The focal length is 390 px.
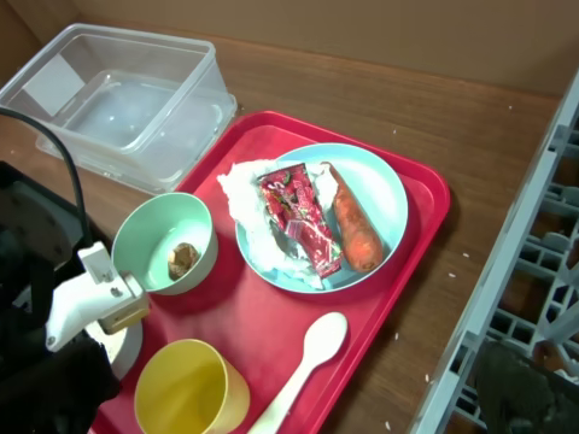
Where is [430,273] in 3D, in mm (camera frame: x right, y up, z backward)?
(135, -54, -376)

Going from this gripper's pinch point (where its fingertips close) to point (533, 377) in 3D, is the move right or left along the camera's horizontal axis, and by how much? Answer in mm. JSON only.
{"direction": "right", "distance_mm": 47}

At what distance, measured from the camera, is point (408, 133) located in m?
0.470

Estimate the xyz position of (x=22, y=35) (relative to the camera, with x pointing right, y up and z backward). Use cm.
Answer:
(-56.6, 38.5, -81.9)

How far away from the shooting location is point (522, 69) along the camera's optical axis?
437 millimetres

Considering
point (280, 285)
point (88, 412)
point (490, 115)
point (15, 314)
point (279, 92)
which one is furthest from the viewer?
point (279, 92)

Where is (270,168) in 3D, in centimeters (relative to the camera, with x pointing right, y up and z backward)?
(-2.1, 5.5, -44.2)

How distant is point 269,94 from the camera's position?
1.871 feet

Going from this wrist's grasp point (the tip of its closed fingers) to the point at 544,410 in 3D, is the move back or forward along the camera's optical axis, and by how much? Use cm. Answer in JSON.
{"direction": "back", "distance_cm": 2.5}

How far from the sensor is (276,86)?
1.890 ft

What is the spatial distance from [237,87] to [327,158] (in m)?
0.227

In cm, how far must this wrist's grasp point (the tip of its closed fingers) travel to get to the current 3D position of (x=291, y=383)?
28.0

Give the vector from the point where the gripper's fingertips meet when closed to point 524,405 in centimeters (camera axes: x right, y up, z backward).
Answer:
(4.6, -0.3, 1.9)

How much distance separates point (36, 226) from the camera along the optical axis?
24.9 centimetres

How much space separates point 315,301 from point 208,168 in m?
0.234

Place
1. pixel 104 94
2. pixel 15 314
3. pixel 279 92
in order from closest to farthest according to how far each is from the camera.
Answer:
1. pixel 15 314
2. pixel 279 92
3. pixel 104 94

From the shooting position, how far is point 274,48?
0.625 m

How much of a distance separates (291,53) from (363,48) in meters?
0.124

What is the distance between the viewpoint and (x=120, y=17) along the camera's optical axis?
80.9 centimetres

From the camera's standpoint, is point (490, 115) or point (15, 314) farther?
point (490, 115)

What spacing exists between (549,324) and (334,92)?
1.226 feet

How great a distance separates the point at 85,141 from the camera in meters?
0.456

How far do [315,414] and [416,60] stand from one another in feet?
1.427

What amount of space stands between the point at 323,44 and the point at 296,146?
0.182 m

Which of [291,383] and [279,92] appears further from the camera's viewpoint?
[279,92]

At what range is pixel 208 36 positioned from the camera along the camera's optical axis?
27.37 inches

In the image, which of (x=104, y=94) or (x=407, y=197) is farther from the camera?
(x=104, y=94)
